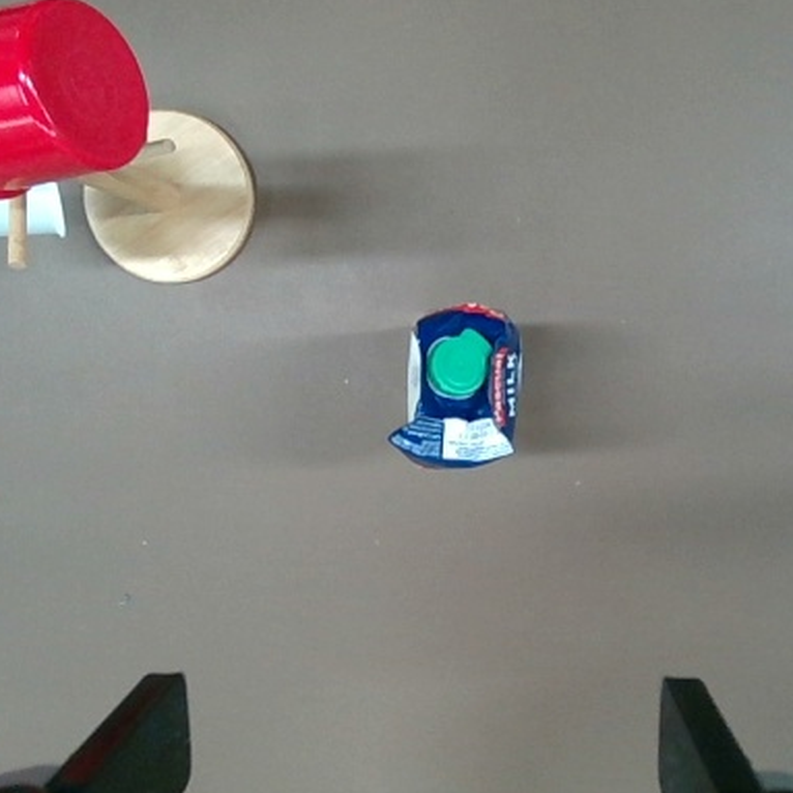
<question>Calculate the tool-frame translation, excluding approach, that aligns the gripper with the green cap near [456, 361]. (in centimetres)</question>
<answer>Right by 0.1 centimetres, up by 7.2 centimetres.</answer>
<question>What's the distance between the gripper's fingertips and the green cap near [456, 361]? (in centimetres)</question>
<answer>27.1 centimetres.</answer>
